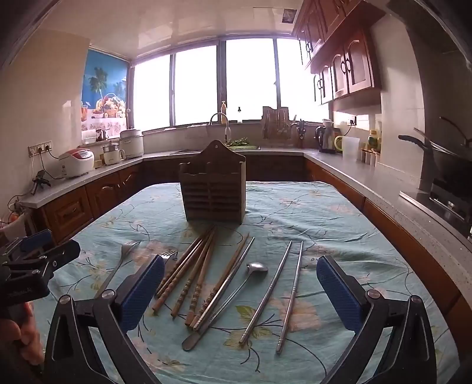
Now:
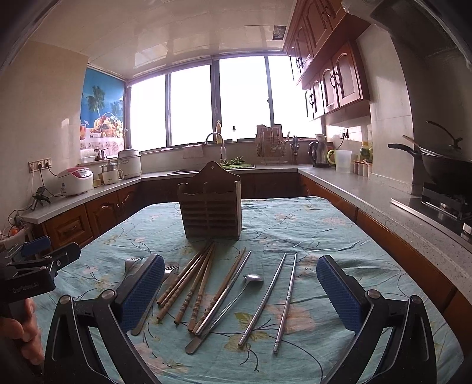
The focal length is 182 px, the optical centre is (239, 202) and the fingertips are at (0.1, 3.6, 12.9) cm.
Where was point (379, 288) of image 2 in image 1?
[386, 286]
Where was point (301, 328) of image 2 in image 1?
[306, 326]
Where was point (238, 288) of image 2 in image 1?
[240, 278]
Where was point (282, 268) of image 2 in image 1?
[287, 257]
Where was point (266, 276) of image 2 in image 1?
[270, 266]
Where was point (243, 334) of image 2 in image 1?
[244, 330]
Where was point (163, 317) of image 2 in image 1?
[159, 309]
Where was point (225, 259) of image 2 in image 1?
[227, 245]
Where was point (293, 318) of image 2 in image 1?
[297, 314]
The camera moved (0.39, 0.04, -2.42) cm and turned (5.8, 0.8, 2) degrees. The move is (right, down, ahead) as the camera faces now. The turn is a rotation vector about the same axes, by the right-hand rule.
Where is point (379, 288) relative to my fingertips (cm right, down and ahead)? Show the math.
Same point in image 1: (386, 286)
Lens distortion: too large to triangulate
Depth by eye ≈ 19.0 cm
Right of the camera ≈ 21.1 cm
Down from the camera ≈ 13.1 cm
Offset = (right, down, depth) - fingertips = (21.1, 13.1, 19.0) - (0.1, 3.6, 12.9) = (21.0, 9.5, 6.1) cm
Would the fingertips close on that exact spot? no
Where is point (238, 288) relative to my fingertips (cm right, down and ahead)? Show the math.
Same point in image 1: (240, 278)
Lens distortion: too large to triangulate
Depth by eye ≈ 24.8 cm
Right of the camera ≈ -0.1 cm
Down from the camera ≈ 12.8 cm
Offset = (right, down, depth) - fingertips = (-0.1, 12.8, 24.8) - (0.1, 3.6, 12.9) = (-0.2, 9.2, 11.9) cm
Would the fingertips close on that exact spot? no
